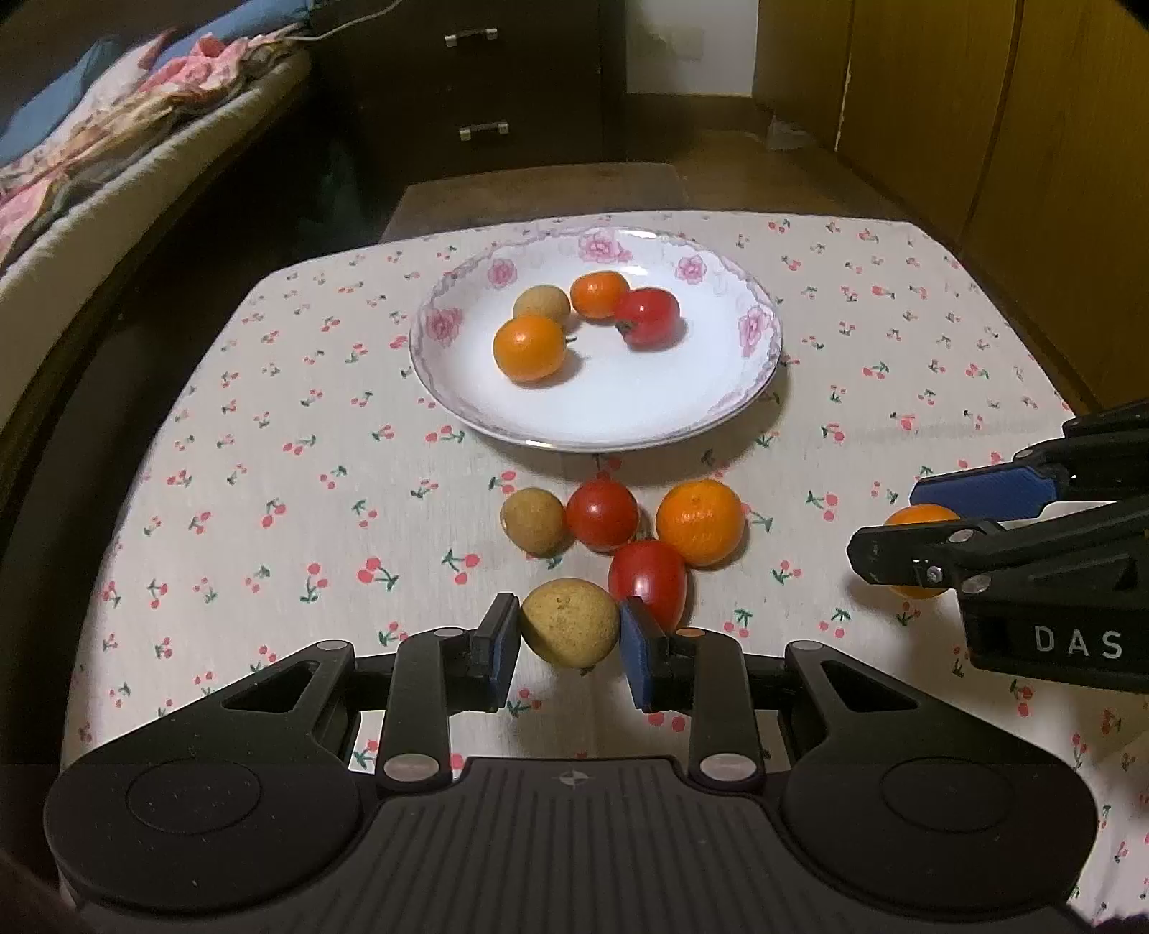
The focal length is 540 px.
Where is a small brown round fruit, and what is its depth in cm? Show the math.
Position in the image: (540, 299)
Endpoints: (518, 298), (570, 307)
Size in pixels = sqrt((570 - 518)^2 + (307 - 298)^2) = 53 px
Physical size ≈ 2.9 cm
Depth = focal length * physical size / size in pixels = 540 * 2.9 / 53 = 29.5 cm
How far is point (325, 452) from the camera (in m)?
0.26
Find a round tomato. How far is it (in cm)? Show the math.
Position in the image: (648, 569)
Endpoints: (615, 554), (685, 601)
Size in pixels = sqrt((685 - 615)^2 + (601 - 554)^2) = 84 px
Physical size ≈ 3.1 cm
Depth = focal length * physical size / size in pixels = 540 * 3.1 / 84 = 19.9 cm
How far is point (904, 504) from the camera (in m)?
0.22
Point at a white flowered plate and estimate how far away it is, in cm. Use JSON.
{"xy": [612, 396], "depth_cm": 26.5}
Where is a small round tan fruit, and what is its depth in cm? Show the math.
Position in the image: (568, 614)
Endpoints: (570, 578), (570, 667)
Size in pixels = 667 - 578 = 89 px
Physical size ≈ 2.6 cm
Depth = focal length * physical size / size in pixels = 540 * 2.6 / 89 = 15.8 cm
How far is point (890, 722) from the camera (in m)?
0.06
